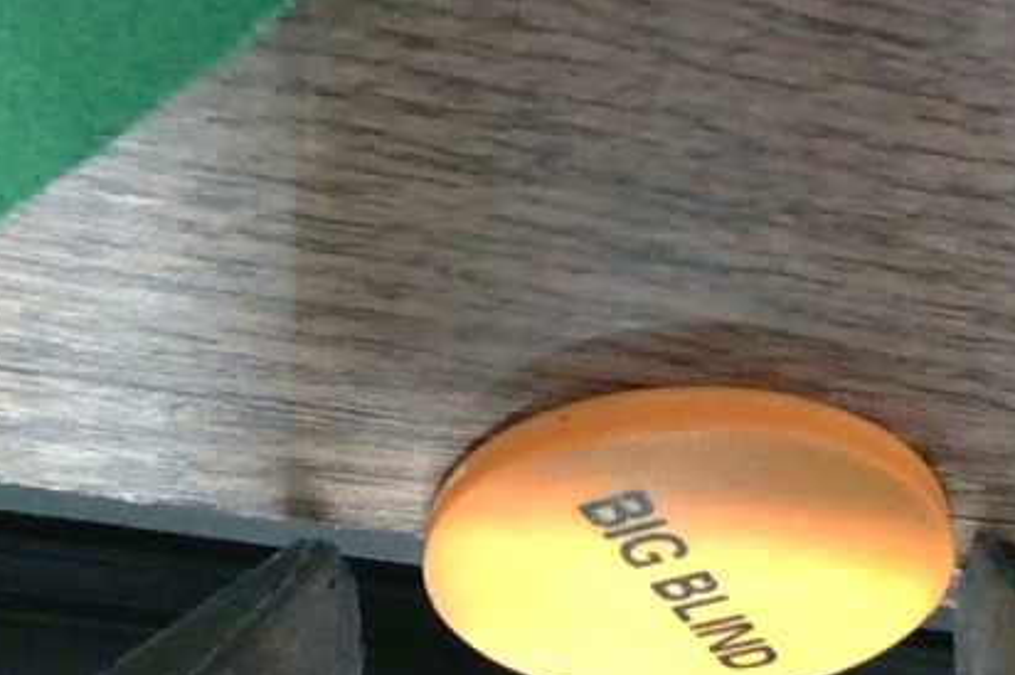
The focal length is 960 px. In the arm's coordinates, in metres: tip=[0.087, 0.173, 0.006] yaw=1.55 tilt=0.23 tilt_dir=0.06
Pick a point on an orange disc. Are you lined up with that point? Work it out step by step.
Orange disc: pixel (646, 543)
Spot straight below the gripper: (661, 600)
Error right in the image ≈ -0.002 m
Error up in the image ≈ 0.014 m
Image right, in the arm's axes = (cos(yaw), sin(yaw)) = (cos(1.55), sin(1.55)) = (0.021, 1.000)
Image up, in the arm's axes = (-sin(yaw), cos(yaw)) = (-1.000, 0.021)
Move = error right * image right + error up * image up = -0.002 * (0.021, 1.000) + 0.014 * (-1.000, 0.021) = (-0.014, -0.002) m
Goal = tip + move = (0.087, 0.173) + (-0.014, -0.002) = (0.073, 0.171) m
Distance to move = sqrt((-0.014)^2 + (-0.002)^2) = 0.014 m
Lined up (within 0.02 m)? 0.014 < 0.02, so yes
